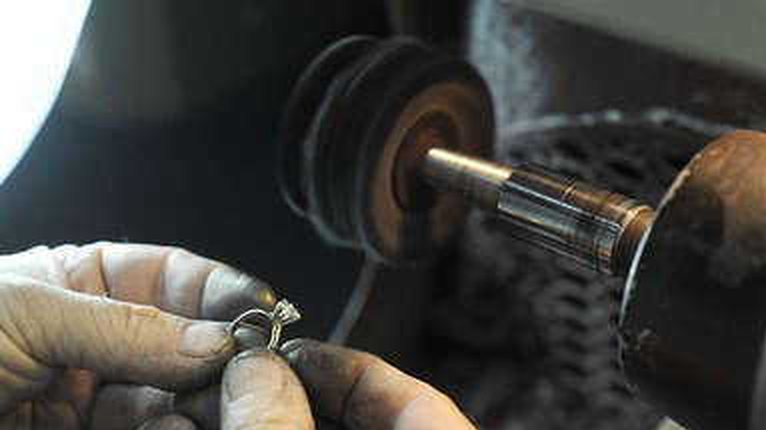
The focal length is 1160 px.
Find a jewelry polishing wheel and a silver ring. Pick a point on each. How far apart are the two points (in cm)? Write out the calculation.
Jewelry polishing wheel: at (381, 145), depth ≈ 45.1 cm
Silver ring: at (271, 319), depth ≈ 38.4 cm
Offset across the image ≈ 7.4 cm
Depth offset = 45.1 - 38.4 = 6.7 cm
Straight-line distance = √(offset across the image² + depth offset²) = √(7.4² + 6.7²) = 10.0 cm
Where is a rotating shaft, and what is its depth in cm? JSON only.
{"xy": [547, 209], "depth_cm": 40.8}
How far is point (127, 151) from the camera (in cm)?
43.5
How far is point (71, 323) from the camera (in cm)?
37.9
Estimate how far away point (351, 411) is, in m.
0.385
